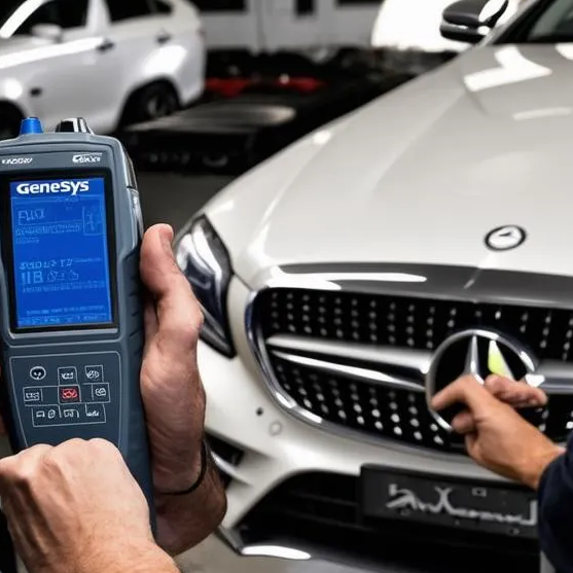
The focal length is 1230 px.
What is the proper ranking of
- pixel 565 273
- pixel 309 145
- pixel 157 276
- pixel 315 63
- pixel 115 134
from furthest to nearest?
pixel 315 63
pixel 115 134
pixel 309 145
pixel 565 273
pixel 157 276

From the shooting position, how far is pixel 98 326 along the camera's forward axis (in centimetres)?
84

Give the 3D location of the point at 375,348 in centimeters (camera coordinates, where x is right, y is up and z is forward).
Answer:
(15, -10, 203)

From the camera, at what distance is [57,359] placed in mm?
830

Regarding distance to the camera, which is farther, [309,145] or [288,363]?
[309,145]

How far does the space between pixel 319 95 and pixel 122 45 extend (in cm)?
164

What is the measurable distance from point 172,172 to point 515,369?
4269mm

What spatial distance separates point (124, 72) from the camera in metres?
8.05

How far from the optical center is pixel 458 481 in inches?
76.4

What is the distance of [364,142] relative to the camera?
2411mm

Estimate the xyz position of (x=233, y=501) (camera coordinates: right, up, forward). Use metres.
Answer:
(-0.09, -0.38, 2.16)

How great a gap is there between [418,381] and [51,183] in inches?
46.5

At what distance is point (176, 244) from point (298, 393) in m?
0.47

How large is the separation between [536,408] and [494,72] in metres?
1.06

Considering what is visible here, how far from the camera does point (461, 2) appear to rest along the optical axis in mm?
3176

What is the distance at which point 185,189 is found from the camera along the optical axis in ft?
19.9

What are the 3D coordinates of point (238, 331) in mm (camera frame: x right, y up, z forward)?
(-85, -79, 2149)

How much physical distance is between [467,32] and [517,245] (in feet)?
4.33

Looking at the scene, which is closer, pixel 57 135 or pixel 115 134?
pixel 57 135

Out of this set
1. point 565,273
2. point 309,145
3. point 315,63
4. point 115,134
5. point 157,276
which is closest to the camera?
point 157,276

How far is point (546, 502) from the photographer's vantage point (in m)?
1.32

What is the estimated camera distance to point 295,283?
206cm

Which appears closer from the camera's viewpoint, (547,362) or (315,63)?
(547,362)
